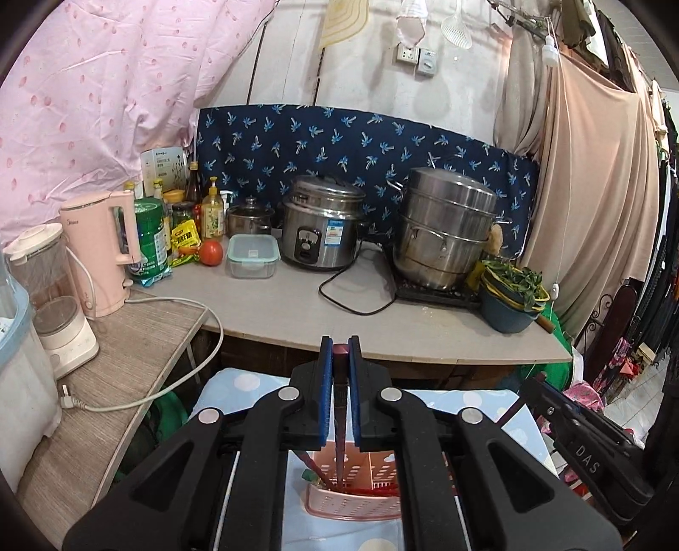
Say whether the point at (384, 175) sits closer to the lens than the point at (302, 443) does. No
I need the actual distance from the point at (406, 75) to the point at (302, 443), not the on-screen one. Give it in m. 1.196
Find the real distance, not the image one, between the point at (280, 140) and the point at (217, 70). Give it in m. 0.427
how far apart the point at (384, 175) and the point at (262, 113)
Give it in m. 0.526
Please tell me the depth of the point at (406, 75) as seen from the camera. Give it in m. 0.825
